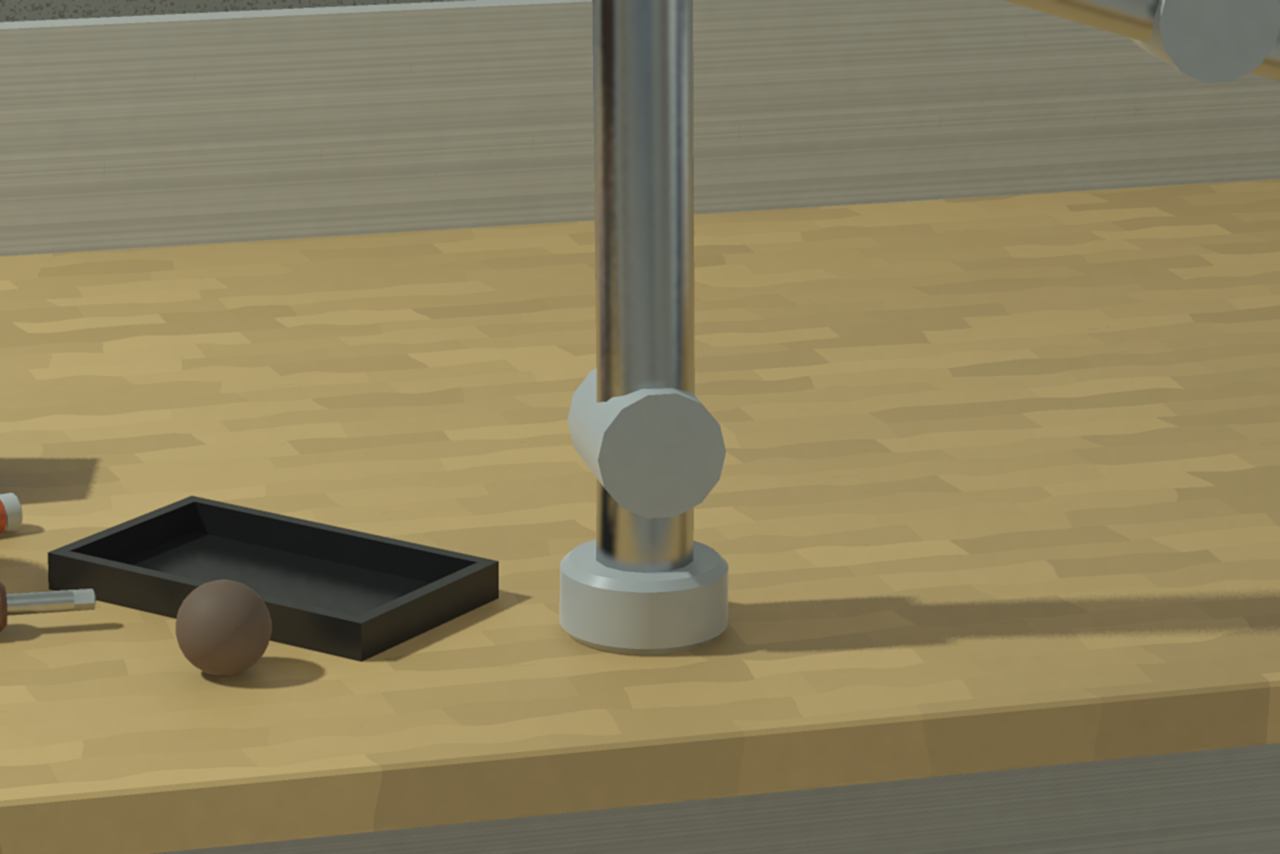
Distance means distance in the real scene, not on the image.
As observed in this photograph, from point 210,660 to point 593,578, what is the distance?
180mm

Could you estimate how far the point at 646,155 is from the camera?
2032 millimetres

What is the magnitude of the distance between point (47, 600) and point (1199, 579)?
0.55 m

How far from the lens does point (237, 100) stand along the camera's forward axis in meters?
2.79

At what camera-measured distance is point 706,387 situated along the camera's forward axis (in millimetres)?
2512

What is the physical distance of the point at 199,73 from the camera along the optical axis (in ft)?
9.11

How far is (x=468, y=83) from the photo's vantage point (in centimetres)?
282.7

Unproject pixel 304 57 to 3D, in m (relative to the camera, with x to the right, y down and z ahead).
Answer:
(-0.204, -0.225, 2.792)

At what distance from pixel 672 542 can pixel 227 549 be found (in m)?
0.25

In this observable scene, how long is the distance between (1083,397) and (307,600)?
0.54 metres

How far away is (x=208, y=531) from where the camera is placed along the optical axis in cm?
223.9

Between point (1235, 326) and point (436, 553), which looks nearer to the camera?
point (436, 553)

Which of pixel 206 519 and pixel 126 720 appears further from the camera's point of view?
pixel 206 519

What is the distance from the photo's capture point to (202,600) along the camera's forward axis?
203.3cm

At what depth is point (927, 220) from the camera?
288.5 cm

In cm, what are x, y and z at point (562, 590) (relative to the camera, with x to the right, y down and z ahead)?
(-3.6, 7.5, 210.3)

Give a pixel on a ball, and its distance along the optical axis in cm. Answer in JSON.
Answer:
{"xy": [223, 627], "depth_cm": 202.7}

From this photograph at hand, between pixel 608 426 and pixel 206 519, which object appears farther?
pixel 206 519
